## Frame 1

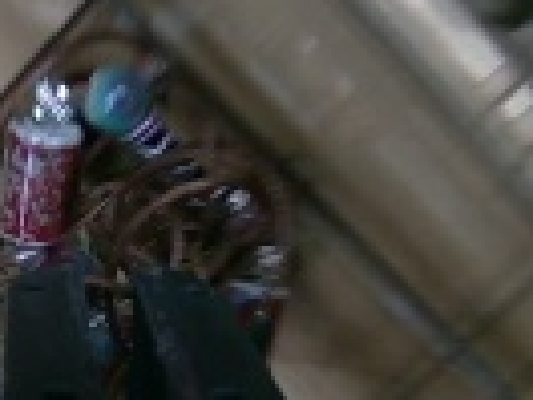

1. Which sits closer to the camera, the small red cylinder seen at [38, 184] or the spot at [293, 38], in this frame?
The small red cylinder seen at [38, 184].
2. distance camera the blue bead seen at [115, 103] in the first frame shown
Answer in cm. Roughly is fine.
12 centimeters.
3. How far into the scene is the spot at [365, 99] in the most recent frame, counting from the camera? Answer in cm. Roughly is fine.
13 centimeters.
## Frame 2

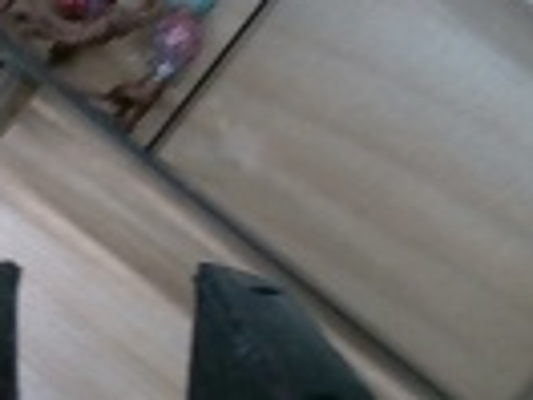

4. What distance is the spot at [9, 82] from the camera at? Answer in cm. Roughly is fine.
12 centimeters.
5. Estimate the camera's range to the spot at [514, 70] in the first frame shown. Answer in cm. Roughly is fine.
14 centimeters.
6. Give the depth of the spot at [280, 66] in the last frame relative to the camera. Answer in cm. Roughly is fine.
15 centimeters.
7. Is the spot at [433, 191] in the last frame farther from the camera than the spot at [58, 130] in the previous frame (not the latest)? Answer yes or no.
Yes.
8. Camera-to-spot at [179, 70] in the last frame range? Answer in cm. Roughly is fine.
15 centimeters.
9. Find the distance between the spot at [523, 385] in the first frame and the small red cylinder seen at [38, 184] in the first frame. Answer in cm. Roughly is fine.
8 centimeters.
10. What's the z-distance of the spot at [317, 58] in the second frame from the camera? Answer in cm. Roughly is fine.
15 centimeters.
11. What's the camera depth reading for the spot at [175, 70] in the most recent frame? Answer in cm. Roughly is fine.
15 centimeters.
